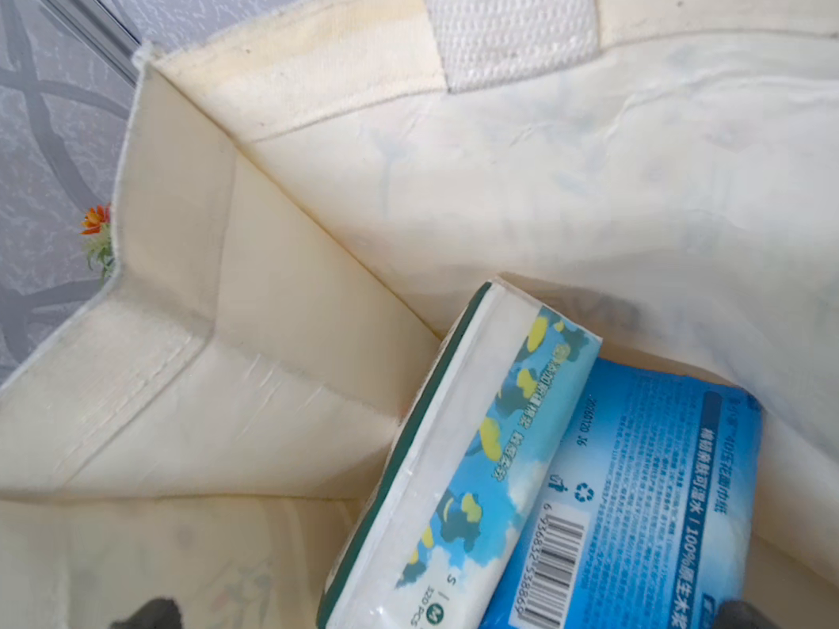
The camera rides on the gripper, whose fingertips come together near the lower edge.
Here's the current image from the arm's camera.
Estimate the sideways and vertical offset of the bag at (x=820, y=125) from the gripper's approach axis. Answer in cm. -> Go 8.0 centimetres right and 7.1 centimetres up.
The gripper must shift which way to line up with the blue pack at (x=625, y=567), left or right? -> I'm going with right.
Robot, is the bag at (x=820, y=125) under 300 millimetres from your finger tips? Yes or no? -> yes
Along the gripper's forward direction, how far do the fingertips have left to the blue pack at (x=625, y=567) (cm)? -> 7.6 centimetres in the pointing direction.
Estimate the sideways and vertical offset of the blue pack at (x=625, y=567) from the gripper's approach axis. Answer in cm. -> Go 6.7 centimetres right and 7.7 centimetres down.
